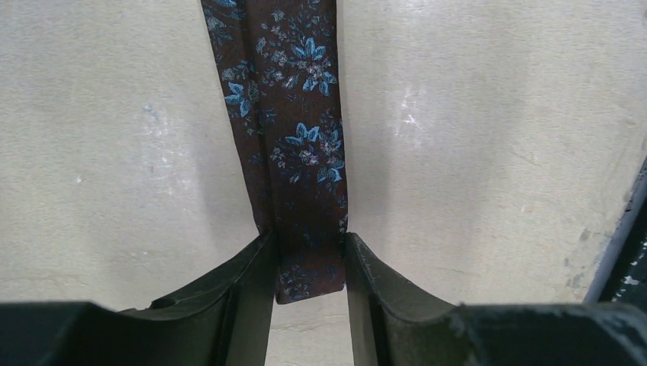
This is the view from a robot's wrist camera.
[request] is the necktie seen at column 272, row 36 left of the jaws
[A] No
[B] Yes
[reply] [B]
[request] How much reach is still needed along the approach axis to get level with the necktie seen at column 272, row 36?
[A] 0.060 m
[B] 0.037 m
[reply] [B]
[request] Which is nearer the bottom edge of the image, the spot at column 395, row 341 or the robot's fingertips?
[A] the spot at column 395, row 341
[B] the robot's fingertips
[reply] [A]
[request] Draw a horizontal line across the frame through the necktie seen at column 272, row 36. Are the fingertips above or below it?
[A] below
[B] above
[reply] [A]
